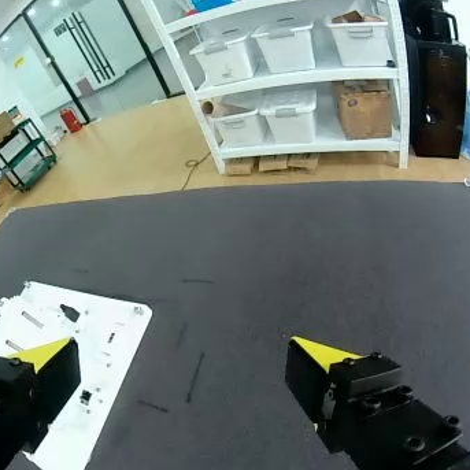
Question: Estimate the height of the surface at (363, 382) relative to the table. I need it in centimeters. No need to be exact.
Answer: 19

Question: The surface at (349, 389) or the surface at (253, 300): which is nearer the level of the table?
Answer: surface at (253, 300)

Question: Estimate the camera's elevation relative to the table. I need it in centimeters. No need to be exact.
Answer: 28

